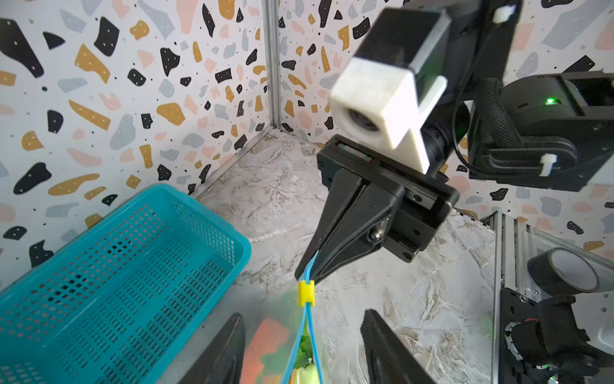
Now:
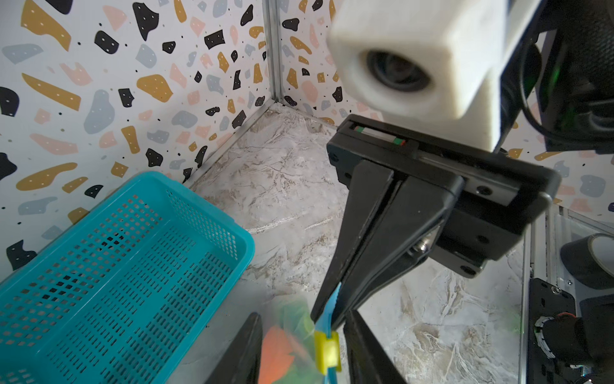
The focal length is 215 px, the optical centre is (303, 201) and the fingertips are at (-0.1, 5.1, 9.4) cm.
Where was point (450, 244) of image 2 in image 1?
[397, 236]
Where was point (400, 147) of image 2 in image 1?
[368, 162]
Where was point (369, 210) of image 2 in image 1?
[342, 203]
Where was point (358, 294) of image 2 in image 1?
[330, 260]
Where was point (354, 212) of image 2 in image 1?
[332, 203]
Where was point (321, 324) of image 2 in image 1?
[302, 277]
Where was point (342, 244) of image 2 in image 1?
[322, 225]
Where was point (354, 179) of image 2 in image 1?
[334, 182]
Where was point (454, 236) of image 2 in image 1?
[400, 230]
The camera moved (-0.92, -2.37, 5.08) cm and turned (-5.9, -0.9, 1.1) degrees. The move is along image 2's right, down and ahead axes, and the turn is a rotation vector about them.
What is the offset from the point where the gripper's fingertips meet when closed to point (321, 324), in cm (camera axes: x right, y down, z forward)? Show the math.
In image 1: (302, 277)
Lens distortion: small
Without the rotation = (302, 277) rotated by (5.9, 0.9, -1.1) degrees = (307, 253)
Disparity in y = 253 − 324 = -71 px
Pixels from centre = 253 − 201 = 52 px
Depth = (focal length × move down − pixels from centre × move ahead) ÷ disparity = (215 × (-2.37) − 52 × 5.08) ÷ (-71) = (-509.55 − 264.16) ÷ (-71) = -773.71 ÷ (-71) = 10.9 cm
Right of the camera ≈ 0.9 cm
Down from the camera ≈ 5.8 cm
From the fingertips = (right, down, depth) − fingertips = (0.9, 5.8, 10.9) − (-0.1, 5.1, 9.4) = (1.0, 0.7, 1.5) cm
Would closing now pinch that exact spot? maybe
